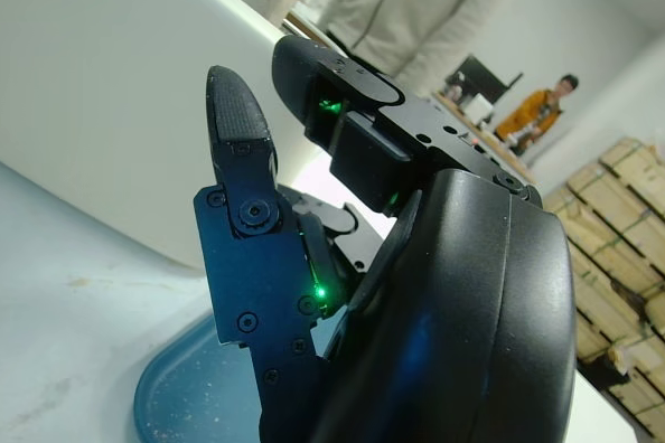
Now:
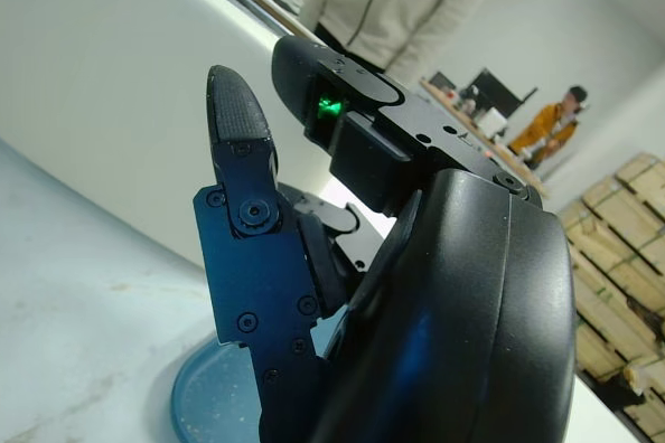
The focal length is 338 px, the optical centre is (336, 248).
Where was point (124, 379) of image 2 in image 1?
[83, 383]
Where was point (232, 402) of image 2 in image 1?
[205, 402]
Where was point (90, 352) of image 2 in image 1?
[43, 355]
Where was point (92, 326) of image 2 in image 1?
[45, 325]
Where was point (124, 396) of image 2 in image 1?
[83, 401]
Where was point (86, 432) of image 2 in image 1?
[40, 441]
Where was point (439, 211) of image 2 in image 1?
on the gripper
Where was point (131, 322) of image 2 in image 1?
[90, 320]
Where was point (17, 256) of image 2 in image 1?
out of view
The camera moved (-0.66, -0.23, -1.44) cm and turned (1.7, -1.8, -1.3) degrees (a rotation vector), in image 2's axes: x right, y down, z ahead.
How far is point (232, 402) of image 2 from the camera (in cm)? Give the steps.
In image 1: (205, 402)
Lens distortion: small
With the camera's turn undone = (205, 402) rotated by (-1.7, 1.8, 1.3) degrees = (212, 409)
Parallax in x = 212 - 232 = -20 px
Pixels from centre = 212 - 336 = -124 px
Depth = (focal length × move right - pixels from centre × move ahead) / parallax = (338 × (-0.66) - (-124) × (-1.44)) / (-20) = (-223.08 - 178.56) / (-20) = -401.64 / (-20) = 20.1 cm
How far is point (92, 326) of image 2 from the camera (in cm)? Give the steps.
In image 1: (45, 325)
Lens distortion: small
With the camera's turn undone = (45, 325) rotated by (-1.7, 1.8, 1.3) degrees = (59, 327)
Parallax in x = 59 - 92 = -33 px
Pixels from centre = 59 - 336 = -277 px
Depth = (focal length × move right - pixels from centre × move ahead) / parallax = (338 × (-0.66) - (-277) × (-1.44)) / (-33) = (-223.08 - 398.88) / (-33) = -621.96 / (-33) = 18.8 cm
